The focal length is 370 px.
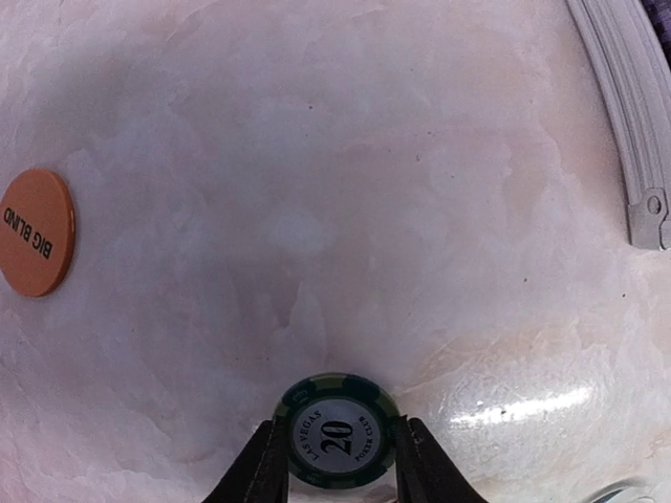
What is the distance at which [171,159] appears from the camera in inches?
4.13

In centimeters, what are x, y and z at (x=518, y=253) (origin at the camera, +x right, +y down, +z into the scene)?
(5.3, 0.0, 10.0)

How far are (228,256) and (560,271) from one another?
0.100 m

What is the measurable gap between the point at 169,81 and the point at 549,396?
0.161m

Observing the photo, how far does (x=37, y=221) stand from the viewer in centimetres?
10.5

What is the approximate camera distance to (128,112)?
0.348ft

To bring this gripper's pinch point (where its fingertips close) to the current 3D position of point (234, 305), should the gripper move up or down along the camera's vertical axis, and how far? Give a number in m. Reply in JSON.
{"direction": "up", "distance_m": 0.035}

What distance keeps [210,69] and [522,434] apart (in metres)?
0.155

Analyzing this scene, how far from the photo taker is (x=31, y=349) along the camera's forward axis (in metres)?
0.109

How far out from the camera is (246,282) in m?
0.104

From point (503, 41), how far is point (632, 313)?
3.99 inches

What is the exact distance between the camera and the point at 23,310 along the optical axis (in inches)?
4.30

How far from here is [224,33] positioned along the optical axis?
10.4 centimetres

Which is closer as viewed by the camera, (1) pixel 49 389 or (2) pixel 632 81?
(2) pixel 632 81

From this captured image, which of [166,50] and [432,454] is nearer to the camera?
[432,454]

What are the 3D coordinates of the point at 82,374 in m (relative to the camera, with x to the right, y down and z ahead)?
(-0.092, 0.044, 0.108)

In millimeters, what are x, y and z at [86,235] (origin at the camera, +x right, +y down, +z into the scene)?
(-86, -6, 107)

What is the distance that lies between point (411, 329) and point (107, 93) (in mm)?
129

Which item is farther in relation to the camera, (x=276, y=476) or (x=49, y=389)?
(x=49, y=389)

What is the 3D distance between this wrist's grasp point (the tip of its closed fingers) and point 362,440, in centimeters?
0.9

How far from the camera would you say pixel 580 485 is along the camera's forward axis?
9.8cm

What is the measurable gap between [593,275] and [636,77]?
6.5 cm

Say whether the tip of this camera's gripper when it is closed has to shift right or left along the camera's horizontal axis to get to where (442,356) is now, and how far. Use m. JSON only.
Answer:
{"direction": "right", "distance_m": 0.029}

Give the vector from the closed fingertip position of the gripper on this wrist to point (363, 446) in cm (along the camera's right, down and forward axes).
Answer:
(0.7, 0.6, 0.4)

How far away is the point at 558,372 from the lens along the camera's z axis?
0.324ft
